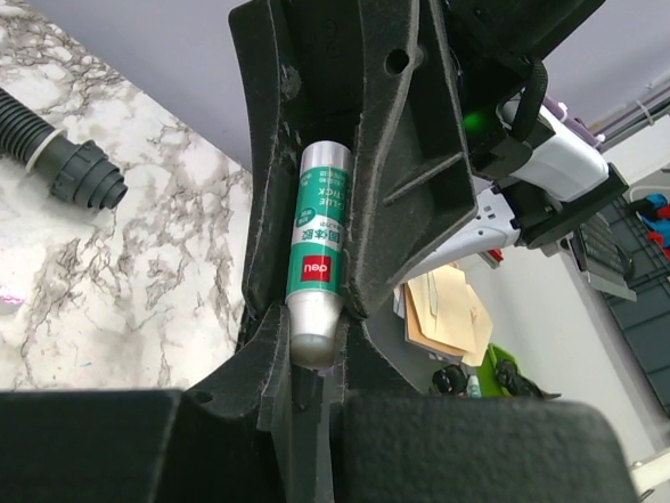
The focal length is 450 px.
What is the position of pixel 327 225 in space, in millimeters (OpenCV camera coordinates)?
(-2, -8, 144)

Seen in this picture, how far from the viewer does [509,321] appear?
264.3 cm

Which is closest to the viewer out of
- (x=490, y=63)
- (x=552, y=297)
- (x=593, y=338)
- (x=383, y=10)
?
(x=383, y=10)

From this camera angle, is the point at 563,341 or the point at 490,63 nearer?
the point at 490,63

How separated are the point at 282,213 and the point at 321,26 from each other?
76 mm

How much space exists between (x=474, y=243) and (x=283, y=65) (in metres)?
0.383

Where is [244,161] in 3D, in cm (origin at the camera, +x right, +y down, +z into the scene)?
(-15.4, -15.3, 76.2)

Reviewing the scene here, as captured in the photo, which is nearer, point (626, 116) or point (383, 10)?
point (383, 10)

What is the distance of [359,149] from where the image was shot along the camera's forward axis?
0.138m

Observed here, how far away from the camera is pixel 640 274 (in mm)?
2186

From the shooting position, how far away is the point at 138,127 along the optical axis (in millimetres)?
615

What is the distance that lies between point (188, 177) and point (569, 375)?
2.328m

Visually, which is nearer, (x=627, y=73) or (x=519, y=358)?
(x=627, y=73)

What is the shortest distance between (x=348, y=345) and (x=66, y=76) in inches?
24.64

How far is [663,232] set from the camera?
7.139 ft

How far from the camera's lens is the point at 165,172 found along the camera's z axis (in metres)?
0.609

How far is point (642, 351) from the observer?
209.2 cm

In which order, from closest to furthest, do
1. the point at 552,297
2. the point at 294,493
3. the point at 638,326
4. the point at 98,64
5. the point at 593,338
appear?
the point at 294,493
the point at 98,64
the point at 638,326
the point at 593,338
the point at 552,297

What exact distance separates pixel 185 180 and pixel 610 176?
0.522 m

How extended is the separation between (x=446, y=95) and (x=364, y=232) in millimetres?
66

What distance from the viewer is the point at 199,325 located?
51.9 centimetres

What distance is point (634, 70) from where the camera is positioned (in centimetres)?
65.8

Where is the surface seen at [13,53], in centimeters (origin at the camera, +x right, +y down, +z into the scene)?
(-37.7, -23.2, 52.4)
